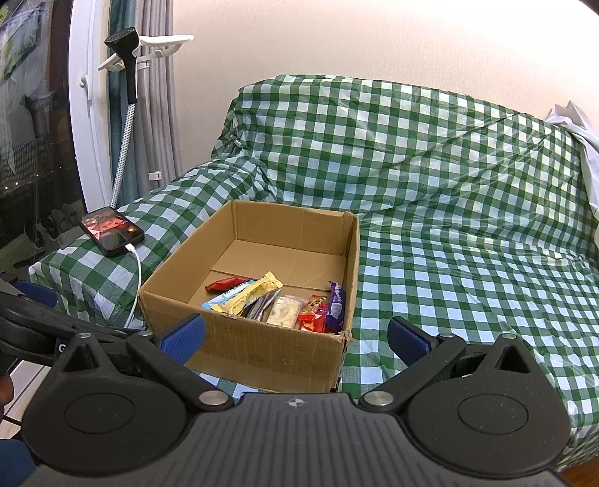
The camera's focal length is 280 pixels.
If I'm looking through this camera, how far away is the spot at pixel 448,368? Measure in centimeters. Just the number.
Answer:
7.0
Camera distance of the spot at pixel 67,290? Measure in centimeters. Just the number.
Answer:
31.5
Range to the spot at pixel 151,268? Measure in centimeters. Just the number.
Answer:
39.4
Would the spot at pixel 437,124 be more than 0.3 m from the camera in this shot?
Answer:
Yes
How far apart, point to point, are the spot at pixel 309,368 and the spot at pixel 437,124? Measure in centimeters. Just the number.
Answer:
73.8
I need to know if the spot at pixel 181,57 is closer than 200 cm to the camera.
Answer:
Yes
